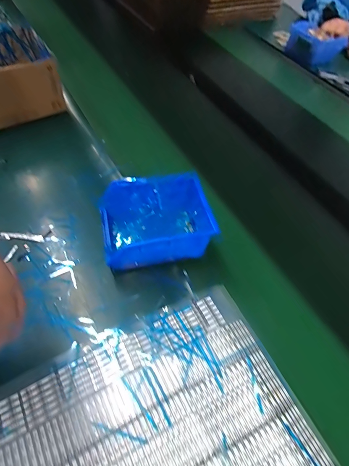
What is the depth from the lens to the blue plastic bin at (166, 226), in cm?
40.0
